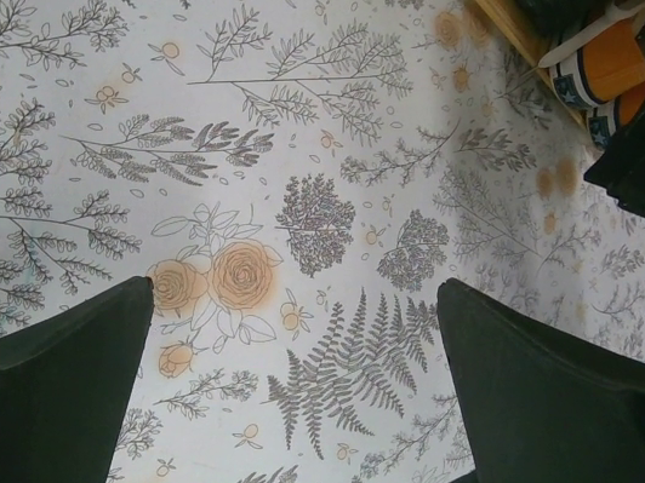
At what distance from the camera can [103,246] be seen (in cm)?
22.3

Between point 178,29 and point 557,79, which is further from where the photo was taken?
point 557,79

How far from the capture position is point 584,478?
76mm

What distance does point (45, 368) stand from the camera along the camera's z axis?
8.6 cm

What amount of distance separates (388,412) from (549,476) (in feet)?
0.858

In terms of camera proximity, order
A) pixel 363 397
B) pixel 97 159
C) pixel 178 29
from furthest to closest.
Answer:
1. pixel 363 397
2. pixel 178 29
3. pixel 97 159

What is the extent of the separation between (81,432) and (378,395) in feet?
0.835

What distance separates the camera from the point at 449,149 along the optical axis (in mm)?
366

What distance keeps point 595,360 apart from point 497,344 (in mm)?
23

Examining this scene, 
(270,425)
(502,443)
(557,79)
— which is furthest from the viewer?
(557,79)

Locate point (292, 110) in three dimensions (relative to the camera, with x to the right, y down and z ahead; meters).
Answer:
(-0.018, -0.079, 0.284)

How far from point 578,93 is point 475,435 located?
37.5 centimetres

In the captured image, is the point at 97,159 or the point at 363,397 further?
the point at 363,397

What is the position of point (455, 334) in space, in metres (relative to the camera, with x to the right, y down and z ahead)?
(0.037, 0.026, 0.135)

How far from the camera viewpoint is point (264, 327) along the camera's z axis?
0.277 metres

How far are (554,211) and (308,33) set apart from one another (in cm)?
30.3

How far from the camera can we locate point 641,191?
347 mm

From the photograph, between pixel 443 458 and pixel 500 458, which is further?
pixel 443 458

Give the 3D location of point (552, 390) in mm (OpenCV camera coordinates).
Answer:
(40, 26, 85)

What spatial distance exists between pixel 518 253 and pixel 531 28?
0.634 ft

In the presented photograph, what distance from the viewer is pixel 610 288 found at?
527 millimetres

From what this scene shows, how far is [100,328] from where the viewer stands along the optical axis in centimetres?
11.0

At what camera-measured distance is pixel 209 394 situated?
25.7 centimetres
